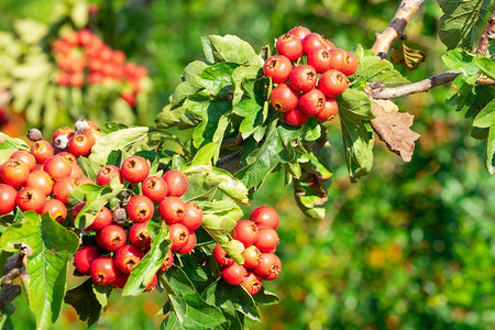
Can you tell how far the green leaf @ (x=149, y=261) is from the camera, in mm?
344 millimetres
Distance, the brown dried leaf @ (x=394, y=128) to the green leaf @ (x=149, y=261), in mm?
149 millimetres
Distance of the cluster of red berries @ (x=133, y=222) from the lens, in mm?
368 millimetres
